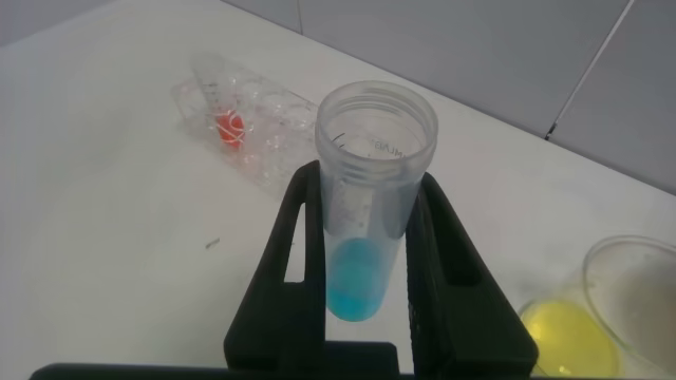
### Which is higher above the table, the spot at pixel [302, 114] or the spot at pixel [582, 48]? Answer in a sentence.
The spot at pixel [582, 48] is higher.

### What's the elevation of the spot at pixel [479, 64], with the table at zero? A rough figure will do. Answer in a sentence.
It's 6 centimeters up.

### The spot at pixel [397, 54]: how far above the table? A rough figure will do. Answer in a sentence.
It's 3 centimeters up.

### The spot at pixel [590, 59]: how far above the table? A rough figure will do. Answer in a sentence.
It's 10 centimeters up.

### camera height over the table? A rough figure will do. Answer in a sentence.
It's 30 centimeters up.

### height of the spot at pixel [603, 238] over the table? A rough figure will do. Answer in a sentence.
Its height is 0 centimeters.

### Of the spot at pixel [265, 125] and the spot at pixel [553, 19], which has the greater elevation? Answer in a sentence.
It's the spot at pixel [553, 19].

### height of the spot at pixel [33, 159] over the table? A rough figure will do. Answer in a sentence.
Its height is 0 centimeters.

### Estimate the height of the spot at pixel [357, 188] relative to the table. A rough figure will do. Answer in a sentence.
Its height is 22 centimeters.

